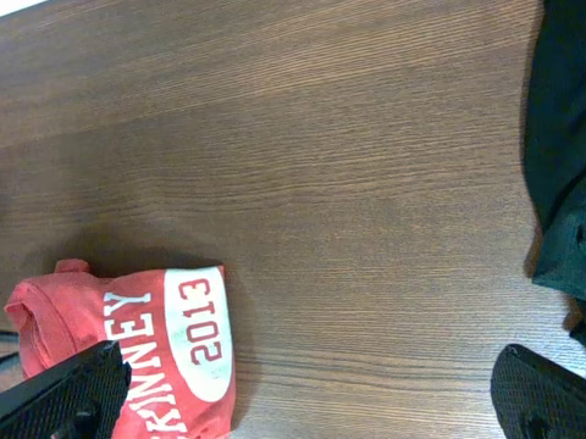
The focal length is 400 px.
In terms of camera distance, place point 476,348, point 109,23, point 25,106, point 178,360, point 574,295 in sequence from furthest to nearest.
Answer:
1. point 25,106
2. point 109,23
3. point 178,360
4. point 476,348
5. point 574,295

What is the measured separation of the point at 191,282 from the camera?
0.374 meters

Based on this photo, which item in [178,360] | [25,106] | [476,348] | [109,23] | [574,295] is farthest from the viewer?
[25,106]

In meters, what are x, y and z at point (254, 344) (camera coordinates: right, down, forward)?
(-0.037, 0.121, 0.386)

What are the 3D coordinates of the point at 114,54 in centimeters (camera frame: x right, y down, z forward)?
(-18.9, -17.5, 42.5)

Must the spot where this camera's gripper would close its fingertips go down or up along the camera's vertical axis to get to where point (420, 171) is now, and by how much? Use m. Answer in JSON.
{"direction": "up", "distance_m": 0.075}

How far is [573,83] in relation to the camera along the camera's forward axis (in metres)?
0.275

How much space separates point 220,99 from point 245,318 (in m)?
0.214

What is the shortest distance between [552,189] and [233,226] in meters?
0.271

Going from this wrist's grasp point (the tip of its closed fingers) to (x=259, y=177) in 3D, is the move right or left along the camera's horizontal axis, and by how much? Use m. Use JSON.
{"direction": "left", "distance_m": 0.035}

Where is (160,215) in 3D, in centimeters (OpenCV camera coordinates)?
(-13.6, -0.4, 41.5)

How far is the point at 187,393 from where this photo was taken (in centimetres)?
37.1

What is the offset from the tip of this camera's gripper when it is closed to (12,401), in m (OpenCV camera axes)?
(-0.049, -0.005, -0.030)

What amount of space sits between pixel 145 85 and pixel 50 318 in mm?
247

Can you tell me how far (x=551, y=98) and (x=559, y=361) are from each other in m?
0.201

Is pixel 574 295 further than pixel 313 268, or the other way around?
pixel 313 268

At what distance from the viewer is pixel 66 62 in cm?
44.8

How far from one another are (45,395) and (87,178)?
42.7cm

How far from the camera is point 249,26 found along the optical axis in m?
0.370

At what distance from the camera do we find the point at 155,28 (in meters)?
0.405

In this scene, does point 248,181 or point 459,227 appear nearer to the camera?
point 459,227

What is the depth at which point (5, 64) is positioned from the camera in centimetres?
48.0

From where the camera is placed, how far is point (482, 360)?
31.5 centimetres

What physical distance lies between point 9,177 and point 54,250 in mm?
110

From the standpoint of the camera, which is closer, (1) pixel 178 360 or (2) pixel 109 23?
(1) pixel 178 360

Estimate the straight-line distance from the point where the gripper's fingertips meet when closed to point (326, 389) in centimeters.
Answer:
29.6

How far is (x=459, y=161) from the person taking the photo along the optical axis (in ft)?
1.030
